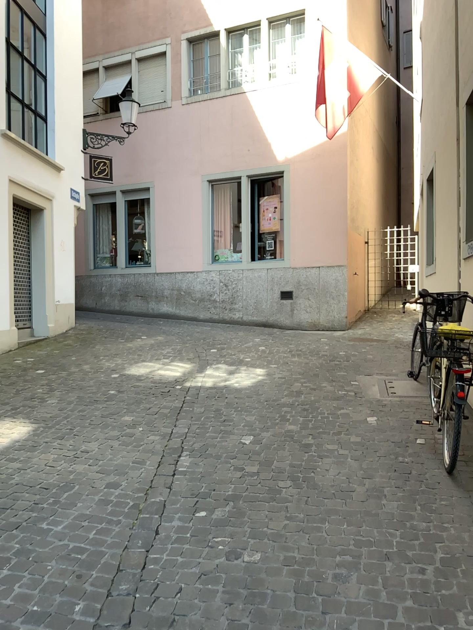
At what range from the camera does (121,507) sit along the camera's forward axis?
3.04 m

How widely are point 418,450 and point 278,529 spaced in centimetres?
149

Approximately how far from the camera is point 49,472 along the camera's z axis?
3480mm

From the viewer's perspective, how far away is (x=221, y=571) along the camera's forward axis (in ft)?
7.85

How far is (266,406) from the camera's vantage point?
4957 millimetres

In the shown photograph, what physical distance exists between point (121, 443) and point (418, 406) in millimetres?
2639

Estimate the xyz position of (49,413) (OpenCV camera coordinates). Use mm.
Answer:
(-1681, 897, 4715)

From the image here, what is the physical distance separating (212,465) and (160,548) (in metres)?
1.07

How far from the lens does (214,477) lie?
343cm

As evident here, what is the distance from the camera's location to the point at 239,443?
4047mm

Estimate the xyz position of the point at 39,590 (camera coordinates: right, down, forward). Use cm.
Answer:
(-86, 120, 229)

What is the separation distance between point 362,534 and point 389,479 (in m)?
0.71

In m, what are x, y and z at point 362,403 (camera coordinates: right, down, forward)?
(1.16, 0.84, 4.89)

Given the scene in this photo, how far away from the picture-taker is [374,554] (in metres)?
2.47

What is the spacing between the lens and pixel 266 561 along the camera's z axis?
2449 mm

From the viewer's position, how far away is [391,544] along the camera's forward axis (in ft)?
8.36
